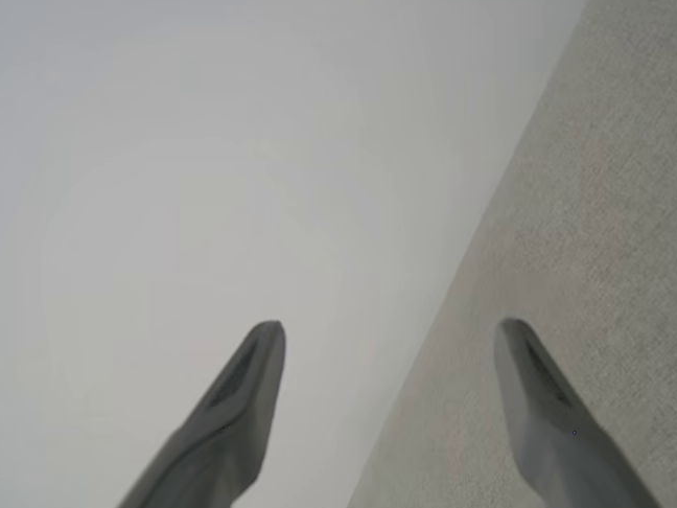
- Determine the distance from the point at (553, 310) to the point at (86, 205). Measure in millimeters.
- 529 mm
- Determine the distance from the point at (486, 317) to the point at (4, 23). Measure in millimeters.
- 532 mm
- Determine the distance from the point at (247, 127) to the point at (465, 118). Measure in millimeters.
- 227 mm
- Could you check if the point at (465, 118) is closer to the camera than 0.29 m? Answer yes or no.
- no
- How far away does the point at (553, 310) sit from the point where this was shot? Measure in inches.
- 10.3 in
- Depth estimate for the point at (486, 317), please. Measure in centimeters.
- 34.4 cm
